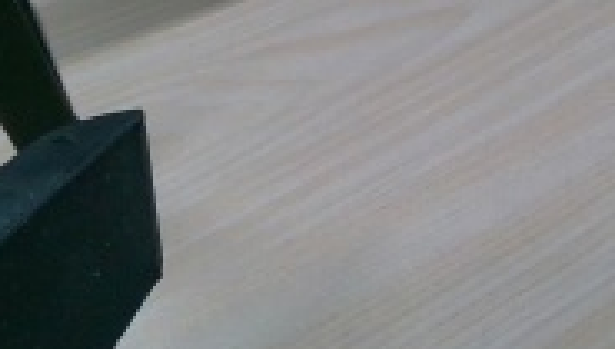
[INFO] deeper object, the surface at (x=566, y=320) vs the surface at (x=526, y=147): the surface at (x=526, y=147)
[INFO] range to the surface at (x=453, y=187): 22.5 cm
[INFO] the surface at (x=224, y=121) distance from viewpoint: 26.7 cm
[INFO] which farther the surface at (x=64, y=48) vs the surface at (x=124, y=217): the surface at (x=64, y=48)
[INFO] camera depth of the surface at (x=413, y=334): 19.1 cm
